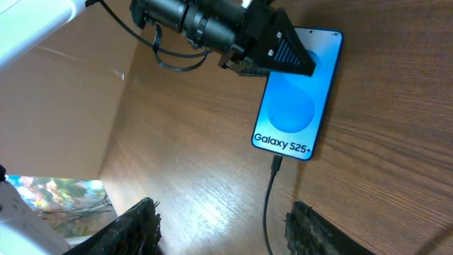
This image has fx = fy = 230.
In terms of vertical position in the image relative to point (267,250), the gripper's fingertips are further up.
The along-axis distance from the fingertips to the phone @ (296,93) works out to 7.9 inches.
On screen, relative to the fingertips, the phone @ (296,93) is higher.
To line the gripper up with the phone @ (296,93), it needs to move 3.4 inches to the right.
